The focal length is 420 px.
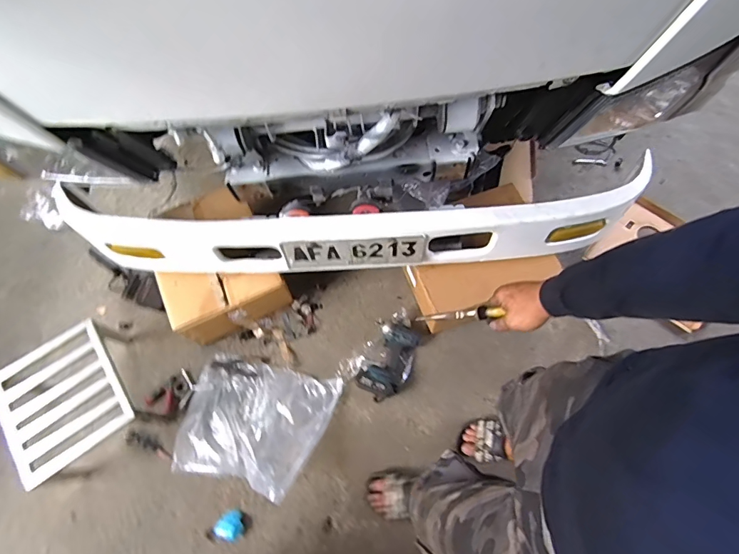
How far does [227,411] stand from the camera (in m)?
1.328

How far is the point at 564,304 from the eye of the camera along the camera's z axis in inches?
22.05

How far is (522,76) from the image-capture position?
74.2 cm

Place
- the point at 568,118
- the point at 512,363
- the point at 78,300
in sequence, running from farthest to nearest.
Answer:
the point at 78,300 > the point at 512,363 > the point at 568,118

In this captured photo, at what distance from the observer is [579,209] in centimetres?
110.9

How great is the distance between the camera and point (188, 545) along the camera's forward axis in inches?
47.40

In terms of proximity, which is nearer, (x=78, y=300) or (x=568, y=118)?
(x=568, y=118)

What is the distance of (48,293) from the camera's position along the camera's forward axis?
1.527 meters

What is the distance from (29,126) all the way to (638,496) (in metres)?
0.994

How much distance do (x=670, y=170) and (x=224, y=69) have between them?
1.642 metres

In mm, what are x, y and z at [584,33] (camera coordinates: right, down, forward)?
(350, -395, 685)

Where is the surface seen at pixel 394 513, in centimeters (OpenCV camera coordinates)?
(6.8, 65.1, 116.0)

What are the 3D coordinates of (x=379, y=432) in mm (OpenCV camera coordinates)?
(30, 481, 1301)

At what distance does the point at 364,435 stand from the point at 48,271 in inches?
51.65

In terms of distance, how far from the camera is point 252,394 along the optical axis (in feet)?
4.412

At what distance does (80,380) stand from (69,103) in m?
0.924

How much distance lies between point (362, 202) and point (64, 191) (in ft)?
2.709

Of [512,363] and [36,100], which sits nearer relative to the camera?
[36,100]

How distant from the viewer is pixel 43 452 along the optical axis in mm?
1133

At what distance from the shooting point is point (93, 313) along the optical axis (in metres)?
1.484

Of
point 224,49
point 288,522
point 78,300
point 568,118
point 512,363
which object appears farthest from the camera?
point 78,300

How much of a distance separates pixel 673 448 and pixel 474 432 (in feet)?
3.431

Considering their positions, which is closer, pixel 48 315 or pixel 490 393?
pixel 490 393
